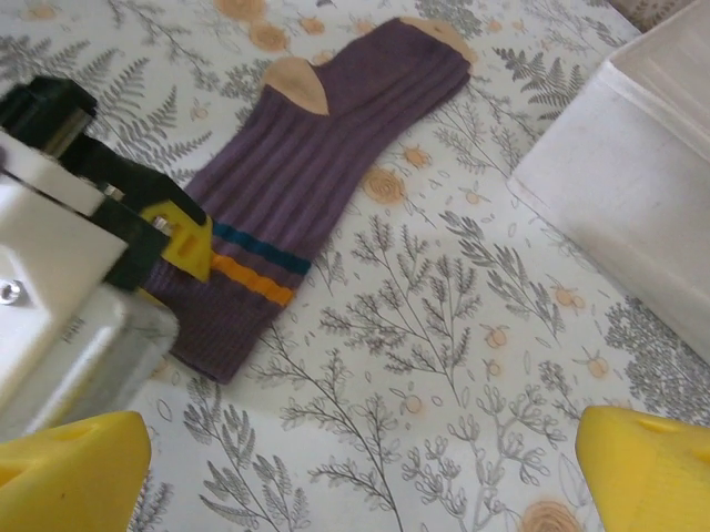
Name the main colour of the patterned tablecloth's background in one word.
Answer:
White
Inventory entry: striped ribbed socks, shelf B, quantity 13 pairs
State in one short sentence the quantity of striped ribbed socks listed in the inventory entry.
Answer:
The entry lists 13 pairs of striped ribbed socks.
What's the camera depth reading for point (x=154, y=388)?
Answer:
Maybe 20.3 cm.
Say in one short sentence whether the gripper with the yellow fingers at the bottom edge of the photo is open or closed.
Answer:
The gripper is open.
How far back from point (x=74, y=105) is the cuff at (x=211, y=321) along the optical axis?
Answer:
That's about 7.9 cm.
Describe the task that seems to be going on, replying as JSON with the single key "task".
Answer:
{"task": "picking up a sock, perhaps to put it in the white container"}
